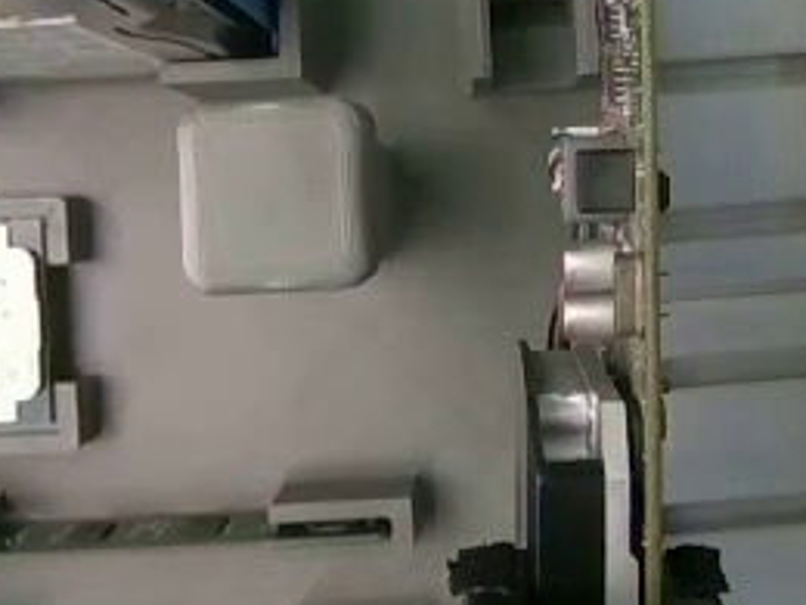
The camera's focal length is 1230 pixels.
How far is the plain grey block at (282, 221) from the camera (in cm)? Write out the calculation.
Actual size: about 2.8 cm
Edges: (279, 101), (285, 291)
Size in pixels = sqrt((285 - 279)^2 + (291 - 101)^2) = 190 px
Depth = focal length * actual size / size in pixels = 1230 * 2.8 / 190 = 18.1 cm
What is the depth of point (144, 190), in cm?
32.2
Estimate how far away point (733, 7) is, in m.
0.33
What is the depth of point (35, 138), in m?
0.32
